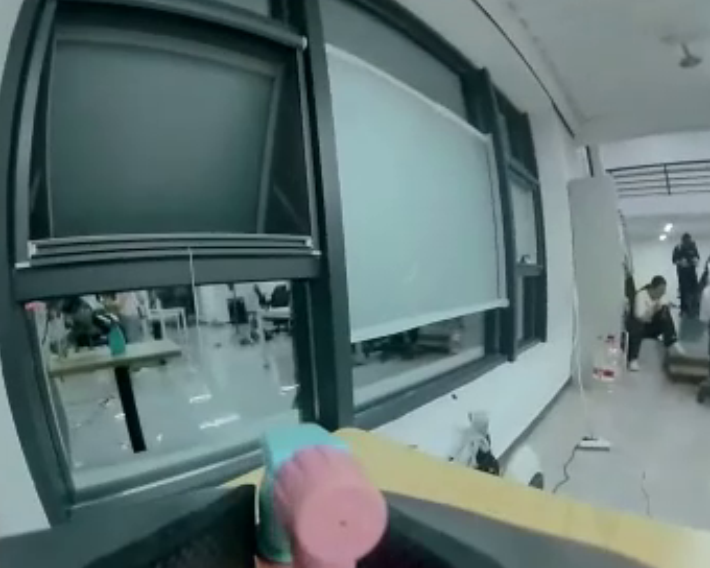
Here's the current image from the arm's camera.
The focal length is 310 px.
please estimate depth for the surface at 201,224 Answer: Approx. 103.1 centimetres.
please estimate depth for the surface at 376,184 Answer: Approx. 142.6 centimetres.
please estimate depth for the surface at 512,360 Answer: Approx. 229.9 centimetres.
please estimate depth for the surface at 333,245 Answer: Approx. 107.9 centimetres.
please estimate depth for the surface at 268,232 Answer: Approx. 122.6 centimetres.
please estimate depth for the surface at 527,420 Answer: Approx. 181.0 centimetres.
